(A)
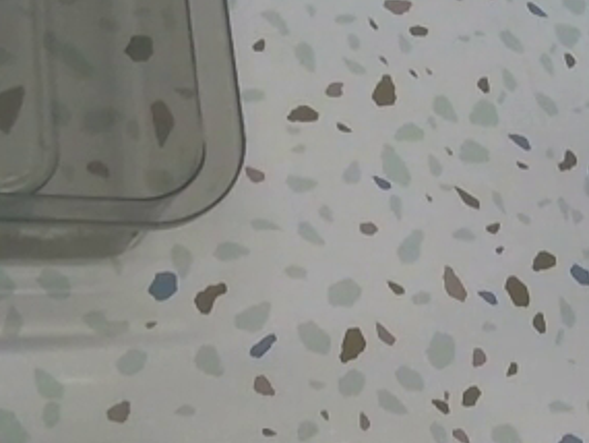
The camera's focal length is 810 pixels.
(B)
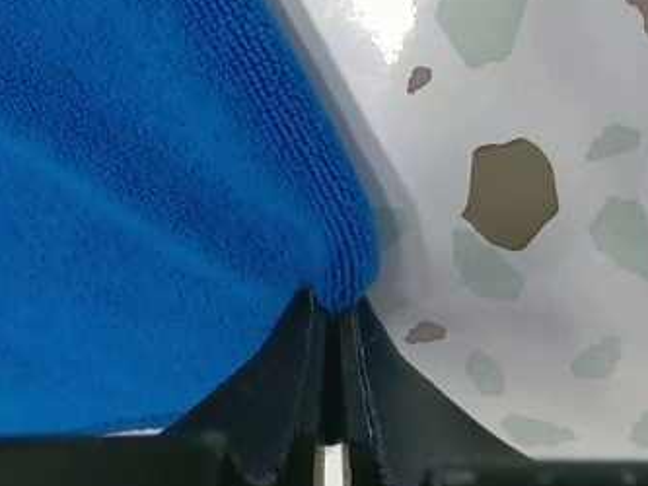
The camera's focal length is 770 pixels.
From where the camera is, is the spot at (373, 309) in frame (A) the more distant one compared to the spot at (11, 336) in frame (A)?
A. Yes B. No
A

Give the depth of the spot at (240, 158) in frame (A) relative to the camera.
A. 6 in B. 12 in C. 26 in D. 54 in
B

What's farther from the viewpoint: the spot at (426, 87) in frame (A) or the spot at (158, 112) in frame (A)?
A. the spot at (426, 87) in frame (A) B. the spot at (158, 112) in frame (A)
A

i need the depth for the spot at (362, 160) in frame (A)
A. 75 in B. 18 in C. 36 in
B

